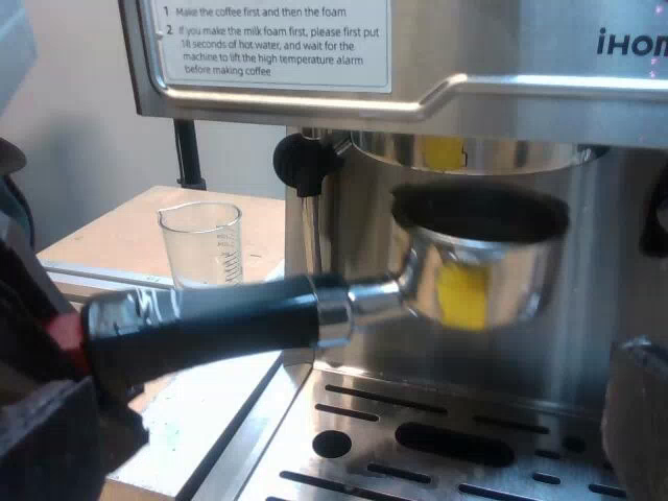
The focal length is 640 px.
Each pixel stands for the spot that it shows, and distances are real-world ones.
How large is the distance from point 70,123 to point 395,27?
1.436 metres

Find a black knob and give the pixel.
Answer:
(297, 162)

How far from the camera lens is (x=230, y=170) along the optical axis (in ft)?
4.389

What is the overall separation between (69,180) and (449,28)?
150.2 cm

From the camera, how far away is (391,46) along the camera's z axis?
0.554 feet

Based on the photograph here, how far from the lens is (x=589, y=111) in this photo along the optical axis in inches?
6.34

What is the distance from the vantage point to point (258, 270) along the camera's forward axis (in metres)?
0.593

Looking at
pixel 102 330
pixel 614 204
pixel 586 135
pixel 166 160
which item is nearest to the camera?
pixel 586 135

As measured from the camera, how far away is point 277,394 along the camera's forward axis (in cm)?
34.9

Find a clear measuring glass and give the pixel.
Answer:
(201, 242)

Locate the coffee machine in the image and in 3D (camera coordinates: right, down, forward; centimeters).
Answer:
(500, 104), at (4.1, -4.1, 16.7)

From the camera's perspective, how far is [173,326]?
19.7 centimetres

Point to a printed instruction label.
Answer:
(277, 42)

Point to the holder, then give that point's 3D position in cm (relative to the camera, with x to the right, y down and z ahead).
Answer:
[480,272], at (4.3, 0.3, 20.1)

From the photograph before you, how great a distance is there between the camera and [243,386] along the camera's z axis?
35.9 cm

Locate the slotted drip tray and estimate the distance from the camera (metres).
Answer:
(438, 438), 0.313 metres

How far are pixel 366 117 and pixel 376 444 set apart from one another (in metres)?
0.183

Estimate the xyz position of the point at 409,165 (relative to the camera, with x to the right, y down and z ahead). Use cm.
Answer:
(2.1, -3.1, 20.3)

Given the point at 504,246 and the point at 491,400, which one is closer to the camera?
the point at 504,246

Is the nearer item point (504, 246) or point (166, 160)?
point (504, 246)

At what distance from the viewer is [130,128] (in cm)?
139.1

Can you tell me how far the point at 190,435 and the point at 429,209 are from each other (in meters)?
0.179

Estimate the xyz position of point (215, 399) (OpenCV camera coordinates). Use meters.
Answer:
(-0.070, 0.075, 0.350)
